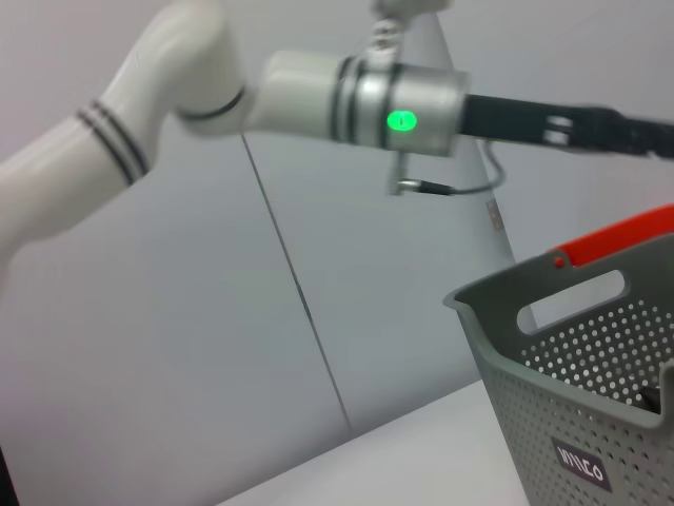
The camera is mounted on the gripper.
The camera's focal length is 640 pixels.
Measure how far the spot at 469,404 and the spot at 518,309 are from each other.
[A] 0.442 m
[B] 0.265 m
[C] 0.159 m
B
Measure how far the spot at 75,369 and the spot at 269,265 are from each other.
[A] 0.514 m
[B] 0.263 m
B
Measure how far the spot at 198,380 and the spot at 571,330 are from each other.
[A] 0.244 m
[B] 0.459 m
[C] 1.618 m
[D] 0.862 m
B
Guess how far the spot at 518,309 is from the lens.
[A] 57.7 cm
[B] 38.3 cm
A
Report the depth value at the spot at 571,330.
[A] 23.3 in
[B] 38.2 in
A
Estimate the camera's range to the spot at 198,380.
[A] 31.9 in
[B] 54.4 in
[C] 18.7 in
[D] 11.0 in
A
